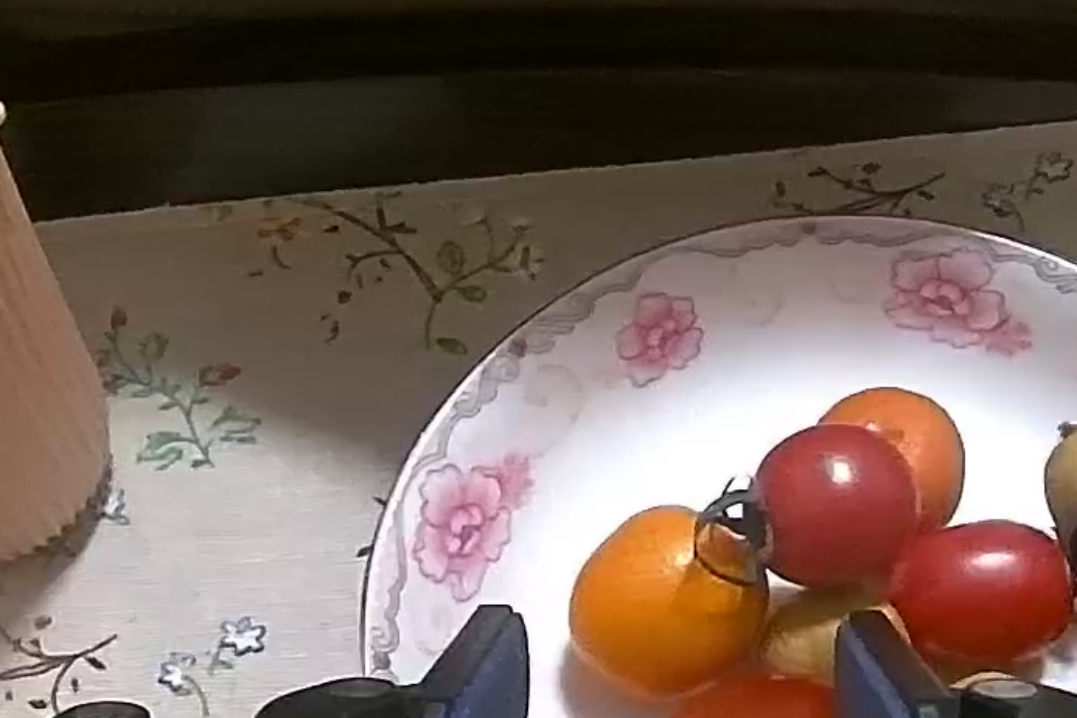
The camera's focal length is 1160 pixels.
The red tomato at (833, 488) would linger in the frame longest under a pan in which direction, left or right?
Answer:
Right.
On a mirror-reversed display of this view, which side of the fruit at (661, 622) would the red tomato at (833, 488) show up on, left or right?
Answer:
Left.
